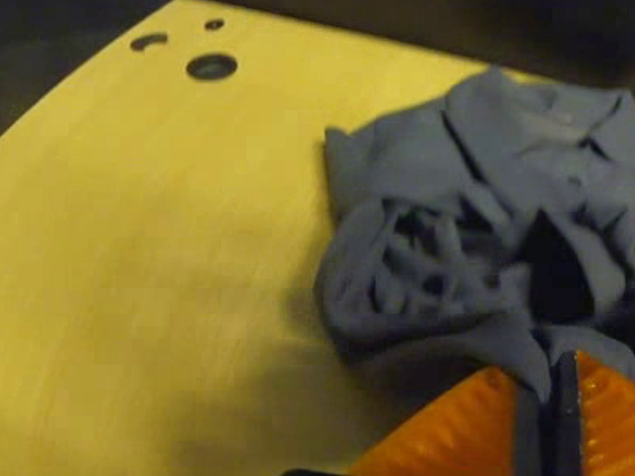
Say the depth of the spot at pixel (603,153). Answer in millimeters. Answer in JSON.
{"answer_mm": 417}
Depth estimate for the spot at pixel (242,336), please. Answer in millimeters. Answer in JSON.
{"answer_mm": 324}
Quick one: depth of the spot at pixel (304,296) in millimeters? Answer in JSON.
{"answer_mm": 344}
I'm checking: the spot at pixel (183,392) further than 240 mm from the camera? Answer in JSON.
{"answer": true}
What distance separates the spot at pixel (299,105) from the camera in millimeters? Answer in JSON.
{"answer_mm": 480}
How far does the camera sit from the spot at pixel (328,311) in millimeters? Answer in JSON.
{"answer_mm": 296}
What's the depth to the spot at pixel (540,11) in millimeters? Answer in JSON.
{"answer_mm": 410}
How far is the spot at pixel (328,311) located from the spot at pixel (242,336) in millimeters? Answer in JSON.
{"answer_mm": 67}
